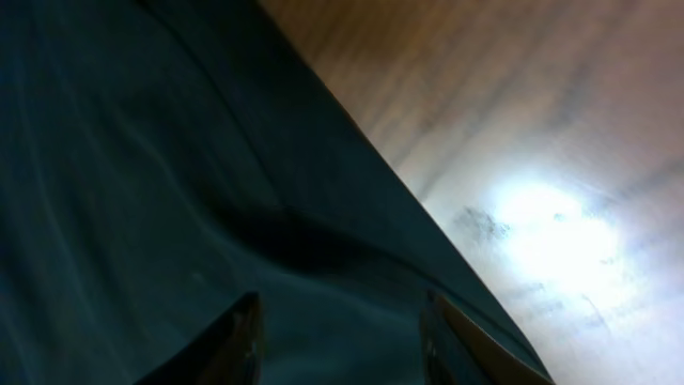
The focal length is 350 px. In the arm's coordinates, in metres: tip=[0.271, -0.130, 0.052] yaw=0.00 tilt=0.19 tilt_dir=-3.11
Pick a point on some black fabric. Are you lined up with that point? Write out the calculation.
Black fabric: pixel (200, 187)
Spot straight below the gripper: (367, 209)
Gap right in the picture ≈ -0.081 m
Gap up in the picture ≈ 0.002 m
Picture right, in the arm's axes = (cos(yaw), sin(yaw)) = (cos(0.00), sin(0.00)) = (1.000, 0.000)
Picture up, in the arm's axes = (-sin(yaw), cos(yaw)) = (0.000, 1.000)
Move = gap right × picture right + gap up × picture up = -0.081 × (1.000, 0.000) + 0.002 × (0.000, 1.000) = (-0.081, 0.002) m
Target = tip + move = (0.271, -0.130) + (-0.081, 0.002) = (0.190, -0.128) m
Distance to move = √((-0.081)² + 0.002²) = 0.081 m
Lined up (within 0.02 m)? 0.081 ≥ 0.02, so no
